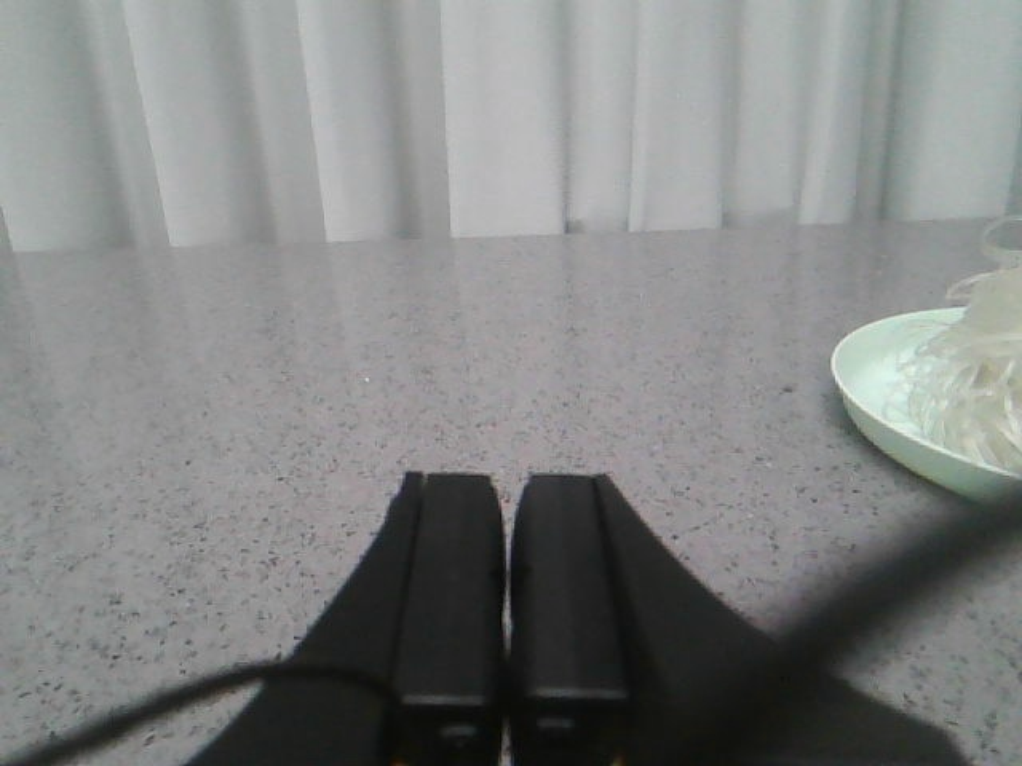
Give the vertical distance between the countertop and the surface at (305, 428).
It's 0.000 meters up.
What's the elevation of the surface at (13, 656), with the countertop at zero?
It's 0.000 meters up.
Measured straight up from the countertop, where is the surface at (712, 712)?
Its height is 0.111 meters.
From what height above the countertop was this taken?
It's 0.162 meters up.
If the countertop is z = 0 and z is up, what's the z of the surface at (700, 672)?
It's 0.110 meters up.
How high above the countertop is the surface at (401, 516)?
It's 0.106 meters up.
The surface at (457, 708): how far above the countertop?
It's 0.106 meters up.
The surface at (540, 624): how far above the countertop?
It's 0.104 meters up.
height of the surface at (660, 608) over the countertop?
It's 0.108 meters up.
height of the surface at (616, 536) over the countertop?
It's 0.106 meters up.
